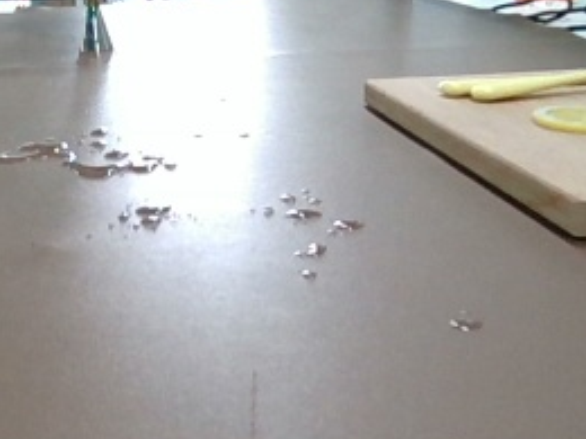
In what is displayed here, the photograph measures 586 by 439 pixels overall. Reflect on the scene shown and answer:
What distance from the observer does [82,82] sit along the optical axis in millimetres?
840

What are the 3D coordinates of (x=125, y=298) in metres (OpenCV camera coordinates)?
(-0.066, 0.031, 0.337)

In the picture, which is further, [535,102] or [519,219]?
[535,102]

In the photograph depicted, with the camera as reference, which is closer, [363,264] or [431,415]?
[431,415]

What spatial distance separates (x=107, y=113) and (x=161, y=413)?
475 mm

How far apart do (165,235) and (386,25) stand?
85.5 centimetres

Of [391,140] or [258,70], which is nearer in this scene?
[391,140]

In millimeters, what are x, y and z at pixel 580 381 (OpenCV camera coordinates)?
(88, 50, 271)

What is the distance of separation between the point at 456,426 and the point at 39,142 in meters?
0.44

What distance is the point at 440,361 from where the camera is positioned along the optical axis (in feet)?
0.93

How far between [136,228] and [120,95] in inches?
14.65

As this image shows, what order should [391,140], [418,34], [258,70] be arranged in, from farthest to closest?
[418,34], [258,70], [391,140]

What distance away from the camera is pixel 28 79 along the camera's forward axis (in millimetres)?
864

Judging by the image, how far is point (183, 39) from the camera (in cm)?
111.7

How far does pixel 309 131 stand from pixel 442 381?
362mm

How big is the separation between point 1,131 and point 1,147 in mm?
52

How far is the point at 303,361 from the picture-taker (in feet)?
0.94

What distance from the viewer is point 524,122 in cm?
54.0

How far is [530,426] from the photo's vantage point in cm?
24.6

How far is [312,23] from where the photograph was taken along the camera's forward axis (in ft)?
4.04

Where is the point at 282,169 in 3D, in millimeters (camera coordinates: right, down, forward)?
(-7, -28, 517)

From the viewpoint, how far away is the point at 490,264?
36.7 cm

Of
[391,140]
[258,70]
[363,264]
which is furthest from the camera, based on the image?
[258,70]
